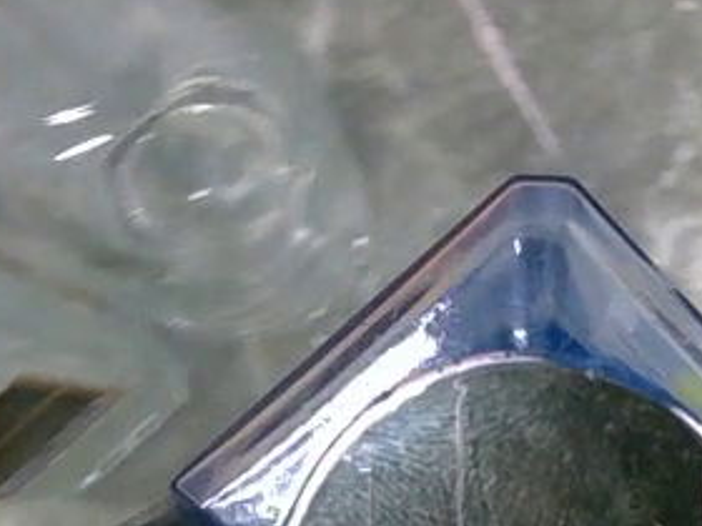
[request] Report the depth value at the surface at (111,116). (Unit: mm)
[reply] 257 mm from the camera.
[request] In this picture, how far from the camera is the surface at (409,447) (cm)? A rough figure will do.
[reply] Its depth is about 10 cm.
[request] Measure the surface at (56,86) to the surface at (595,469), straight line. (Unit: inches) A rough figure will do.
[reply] 7 in or so.
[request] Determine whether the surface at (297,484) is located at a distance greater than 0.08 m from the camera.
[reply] yes
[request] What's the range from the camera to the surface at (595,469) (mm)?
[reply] That's 99 mm.
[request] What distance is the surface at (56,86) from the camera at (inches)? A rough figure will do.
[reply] About 10 in from the camera.
